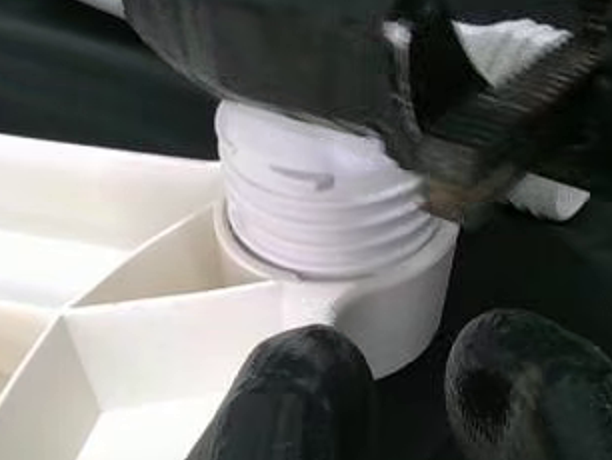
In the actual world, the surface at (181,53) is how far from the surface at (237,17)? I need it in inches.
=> 0.8 in
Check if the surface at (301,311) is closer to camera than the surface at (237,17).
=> no
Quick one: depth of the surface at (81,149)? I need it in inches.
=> 8.0 in
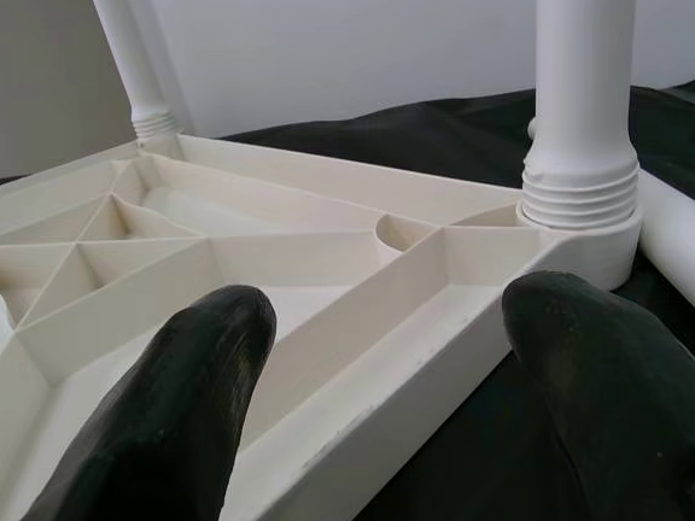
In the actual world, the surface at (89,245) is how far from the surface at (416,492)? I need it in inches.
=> 8.7 in
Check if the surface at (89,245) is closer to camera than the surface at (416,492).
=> no
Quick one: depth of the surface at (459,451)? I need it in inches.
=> 6.2 in
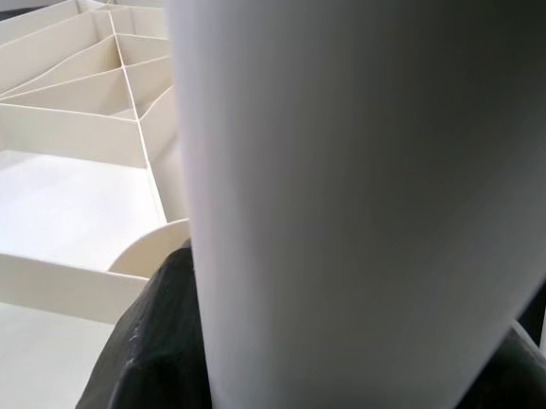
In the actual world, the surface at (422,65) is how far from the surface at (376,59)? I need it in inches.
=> 0.2 in
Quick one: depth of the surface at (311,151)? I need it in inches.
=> 1.8 in
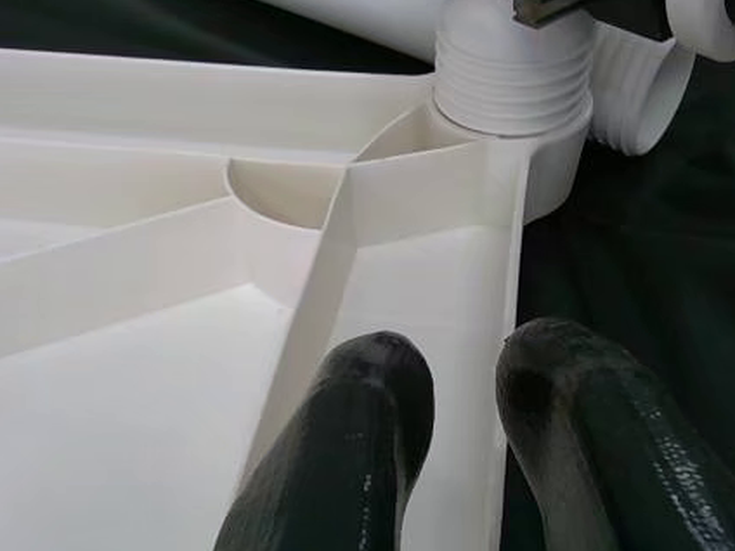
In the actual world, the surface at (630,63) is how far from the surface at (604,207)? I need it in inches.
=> 2.1 in
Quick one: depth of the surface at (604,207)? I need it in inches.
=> 10.4 in
